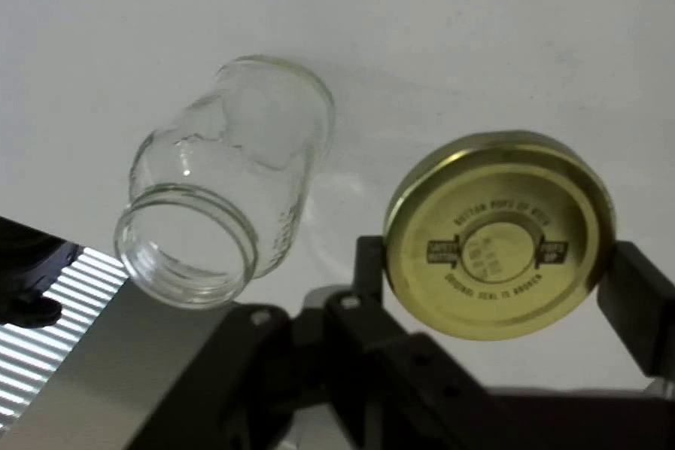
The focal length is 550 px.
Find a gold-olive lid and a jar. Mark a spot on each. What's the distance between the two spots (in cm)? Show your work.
Gold-olive lid: pixel (498, 309), depth ≈ 16.5 cm
Jar: pixel (229, 159), depth ≈ 24.7 cm
Difference in the image plane ≈ 11.8 cm
Depth difference = 24.7 - 16.5 = 8.2 cm
Total distance = sqrt(difference in the image plane^2 + depth difference^2) = sqrt(11.8^2 + 8.2^2) = 14.4 cm
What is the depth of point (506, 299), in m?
0.164
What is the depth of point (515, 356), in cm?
49.3
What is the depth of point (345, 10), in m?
0.348
